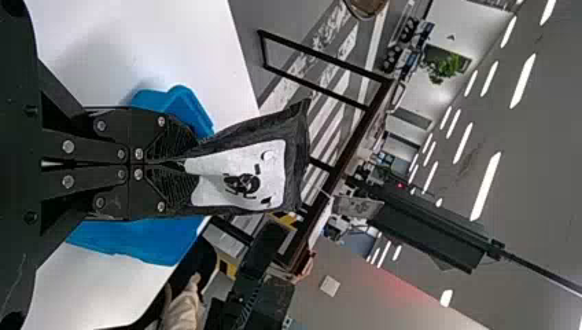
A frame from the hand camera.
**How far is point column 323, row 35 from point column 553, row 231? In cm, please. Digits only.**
292.1

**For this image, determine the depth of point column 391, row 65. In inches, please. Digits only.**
307.2

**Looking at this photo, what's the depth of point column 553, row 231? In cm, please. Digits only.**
275.4

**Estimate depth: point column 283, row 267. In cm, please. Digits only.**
131.9

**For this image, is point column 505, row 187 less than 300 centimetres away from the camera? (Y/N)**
N

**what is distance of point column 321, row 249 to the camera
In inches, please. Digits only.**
99.3

